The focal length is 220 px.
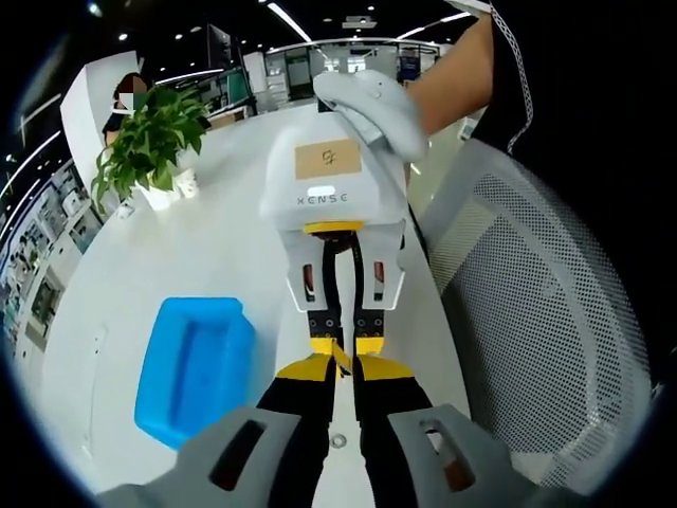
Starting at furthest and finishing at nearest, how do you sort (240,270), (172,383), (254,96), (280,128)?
(254,96) > (280,128) > (240,270) > (172,383)

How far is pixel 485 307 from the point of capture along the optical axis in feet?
0.710

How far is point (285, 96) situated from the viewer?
468.9 centimetres

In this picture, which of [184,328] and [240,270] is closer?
[184,328]

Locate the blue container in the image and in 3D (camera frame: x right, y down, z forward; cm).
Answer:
(196,365), at (-17.3, 13.0, 19.8)

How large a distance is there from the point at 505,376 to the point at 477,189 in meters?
0.222

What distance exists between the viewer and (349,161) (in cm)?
10.4

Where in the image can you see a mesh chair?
[540, 319]

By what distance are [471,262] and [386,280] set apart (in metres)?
0.180

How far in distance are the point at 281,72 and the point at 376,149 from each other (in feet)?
21.012

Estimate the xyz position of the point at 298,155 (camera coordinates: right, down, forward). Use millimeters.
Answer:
(-23, -51, 105)

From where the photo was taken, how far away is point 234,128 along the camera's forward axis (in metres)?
1.118

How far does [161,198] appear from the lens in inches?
18.30

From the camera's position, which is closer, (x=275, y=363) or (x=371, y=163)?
(x=371, y=163)

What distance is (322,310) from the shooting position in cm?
15.1

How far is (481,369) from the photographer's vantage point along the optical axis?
18.5cm

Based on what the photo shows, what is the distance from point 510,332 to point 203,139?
1.671m

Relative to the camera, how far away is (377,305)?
145 millimetres

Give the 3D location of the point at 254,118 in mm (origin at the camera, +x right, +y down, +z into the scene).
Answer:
(-628, -973, 1282)
